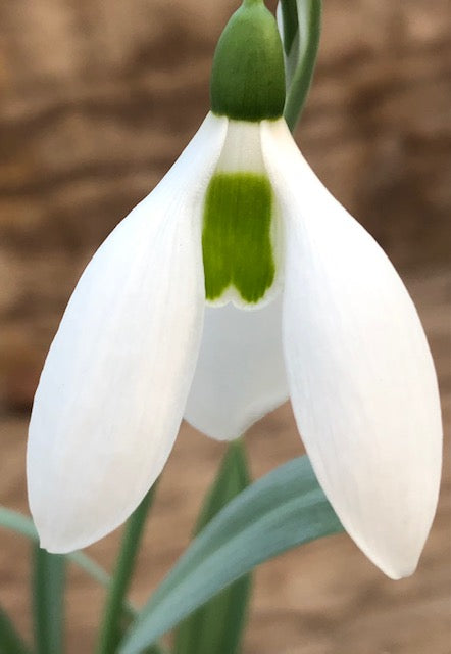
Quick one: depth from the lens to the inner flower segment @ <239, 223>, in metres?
0.081
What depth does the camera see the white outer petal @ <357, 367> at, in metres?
0.071
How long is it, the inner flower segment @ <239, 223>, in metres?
0.012
